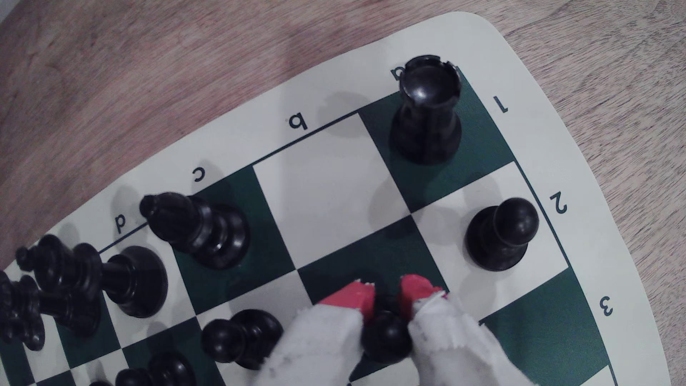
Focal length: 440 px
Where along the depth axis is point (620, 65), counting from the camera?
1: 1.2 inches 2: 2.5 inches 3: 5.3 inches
3
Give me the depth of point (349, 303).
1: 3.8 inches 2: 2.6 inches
1
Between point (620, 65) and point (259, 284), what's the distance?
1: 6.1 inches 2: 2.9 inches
1
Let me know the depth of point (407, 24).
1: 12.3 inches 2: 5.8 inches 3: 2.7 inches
2
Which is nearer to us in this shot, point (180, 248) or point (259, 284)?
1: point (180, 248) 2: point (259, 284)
1
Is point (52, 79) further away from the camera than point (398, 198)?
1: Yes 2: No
1
